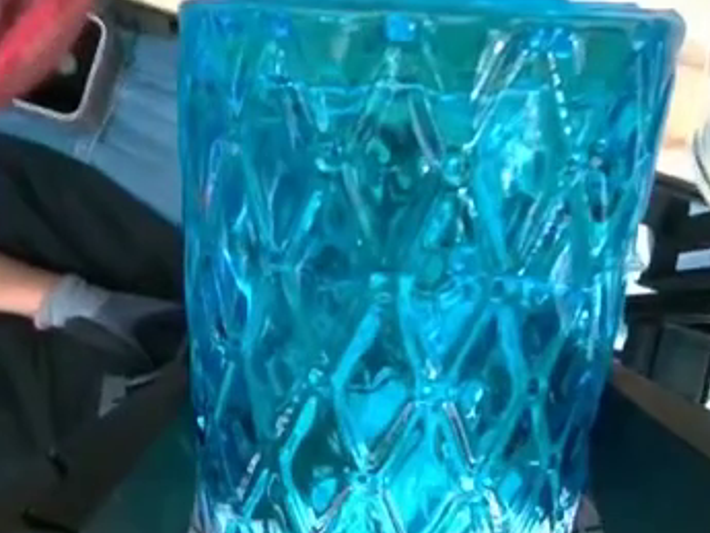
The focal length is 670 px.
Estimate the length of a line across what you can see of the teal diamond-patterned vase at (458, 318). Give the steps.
Physical span ≈ 5.4 cm
Opposite edges: (190, 313), (616, 321)
Span in pixels = √((616 - 190)² + (321 - 313)²) = 426 px
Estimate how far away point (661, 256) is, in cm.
52.4
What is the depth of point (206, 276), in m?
0.084
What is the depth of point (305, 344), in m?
0.079
